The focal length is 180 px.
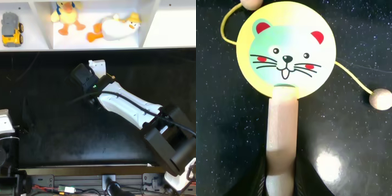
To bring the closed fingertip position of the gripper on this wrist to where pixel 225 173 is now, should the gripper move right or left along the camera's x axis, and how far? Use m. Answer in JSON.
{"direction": "left", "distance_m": 0.031}

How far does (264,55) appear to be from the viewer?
0.091 m

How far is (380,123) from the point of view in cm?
10.8

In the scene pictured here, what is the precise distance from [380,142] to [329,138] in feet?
0.102

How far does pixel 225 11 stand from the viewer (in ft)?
0.311

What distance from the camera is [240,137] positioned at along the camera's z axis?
0.097 meters

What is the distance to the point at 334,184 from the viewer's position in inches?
4.10

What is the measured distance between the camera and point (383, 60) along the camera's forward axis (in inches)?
4.24

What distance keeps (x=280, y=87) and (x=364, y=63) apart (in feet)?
0.170

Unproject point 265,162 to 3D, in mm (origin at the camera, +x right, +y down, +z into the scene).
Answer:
(-14, 31, 84)

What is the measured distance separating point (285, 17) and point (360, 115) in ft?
0.225

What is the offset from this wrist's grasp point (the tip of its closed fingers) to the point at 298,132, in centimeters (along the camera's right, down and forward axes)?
(0.9, -1.2, 0.2)

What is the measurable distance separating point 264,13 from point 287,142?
0.217ft

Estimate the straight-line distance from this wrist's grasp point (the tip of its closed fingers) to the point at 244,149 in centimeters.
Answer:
2.1

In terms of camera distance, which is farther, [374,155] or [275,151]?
[374,155]

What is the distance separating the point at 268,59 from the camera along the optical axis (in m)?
0.091

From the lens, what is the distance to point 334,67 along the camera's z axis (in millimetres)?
104

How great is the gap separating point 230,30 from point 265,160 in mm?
71

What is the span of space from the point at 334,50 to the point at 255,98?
4.9cm

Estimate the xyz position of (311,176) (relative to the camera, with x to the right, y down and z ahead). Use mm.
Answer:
(7, 33, 75)

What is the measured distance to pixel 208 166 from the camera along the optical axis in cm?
9.4

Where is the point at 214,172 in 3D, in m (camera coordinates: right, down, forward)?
(-0.044, 0.041, 0.095)
